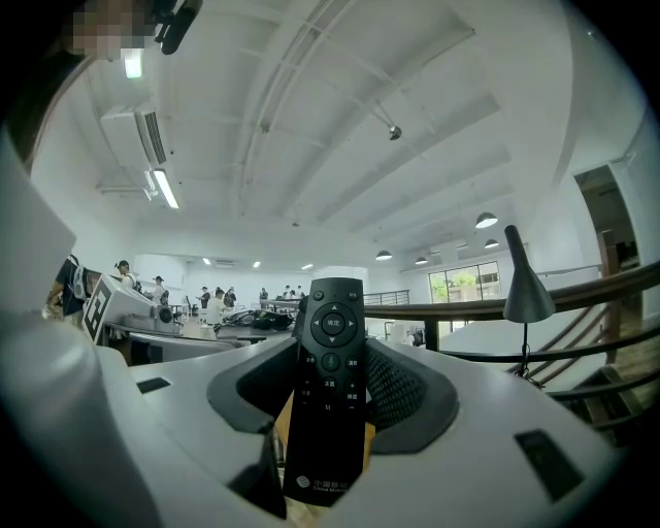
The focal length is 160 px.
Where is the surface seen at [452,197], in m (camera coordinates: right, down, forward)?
(3.505, -1.949, 3.653)

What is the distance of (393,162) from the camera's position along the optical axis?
2938 mm

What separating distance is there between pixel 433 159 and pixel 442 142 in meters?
0.473

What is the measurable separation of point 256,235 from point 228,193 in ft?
4.618

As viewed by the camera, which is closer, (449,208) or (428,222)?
(449,208)

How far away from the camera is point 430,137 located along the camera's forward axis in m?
2.210

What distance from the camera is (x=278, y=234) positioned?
4527 millimetres

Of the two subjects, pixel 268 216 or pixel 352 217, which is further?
pixel 352 217

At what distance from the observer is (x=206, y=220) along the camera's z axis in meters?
3.600

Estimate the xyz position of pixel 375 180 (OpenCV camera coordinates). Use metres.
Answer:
(1.055, -1.970, 3.344)

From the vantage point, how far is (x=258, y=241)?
424.3 centimetres

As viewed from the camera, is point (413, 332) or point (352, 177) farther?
point (413, 332)

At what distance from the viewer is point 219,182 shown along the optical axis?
9.003ft

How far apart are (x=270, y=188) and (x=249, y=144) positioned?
1483mm

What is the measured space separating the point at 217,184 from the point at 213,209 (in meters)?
1.087

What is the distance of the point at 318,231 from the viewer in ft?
16.730

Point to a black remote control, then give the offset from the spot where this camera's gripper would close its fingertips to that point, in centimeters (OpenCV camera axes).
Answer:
[327,385], offset (0.5, 2.7, -1.8)

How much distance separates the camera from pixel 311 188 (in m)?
3.697
